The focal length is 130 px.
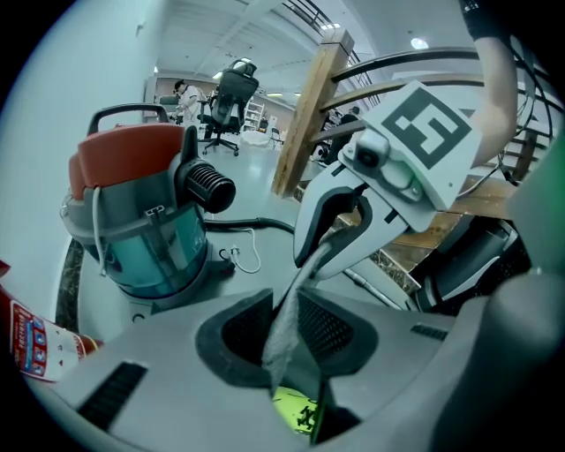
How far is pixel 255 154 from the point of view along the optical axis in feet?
6.704

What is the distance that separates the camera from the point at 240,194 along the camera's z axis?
89.7cm

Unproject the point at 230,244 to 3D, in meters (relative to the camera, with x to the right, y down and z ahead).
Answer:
(-0.221, 0.084, 0.550)

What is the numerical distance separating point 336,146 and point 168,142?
363.1 cm

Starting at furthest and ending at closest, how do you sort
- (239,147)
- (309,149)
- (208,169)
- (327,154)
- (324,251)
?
(327,154), (239,147), (309,149), (208,169), (324,251)

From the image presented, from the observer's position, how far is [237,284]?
42.8cm

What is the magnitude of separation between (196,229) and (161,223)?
148 millimetres

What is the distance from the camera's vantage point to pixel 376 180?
0.102 metres

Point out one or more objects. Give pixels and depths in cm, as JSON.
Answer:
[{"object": "strip", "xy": [287, 317], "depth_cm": 8.7}]

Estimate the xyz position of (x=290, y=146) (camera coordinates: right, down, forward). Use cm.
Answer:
(5.9, -54.5, 83.5)

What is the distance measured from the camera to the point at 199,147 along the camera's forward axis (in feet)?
4.926

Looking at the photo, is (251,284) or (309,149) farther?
(309,149)

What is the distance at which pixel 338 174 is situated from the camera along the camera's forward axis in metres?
0.122

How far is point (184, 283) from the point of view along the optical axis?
28.1cm

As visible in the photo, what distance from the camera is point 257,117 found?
4893 mm

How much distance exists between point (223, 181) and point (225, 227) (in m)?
0.484

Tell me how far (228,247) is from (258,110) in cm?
670.0

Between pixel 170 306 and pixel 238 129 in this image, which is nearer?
pixel 170 306
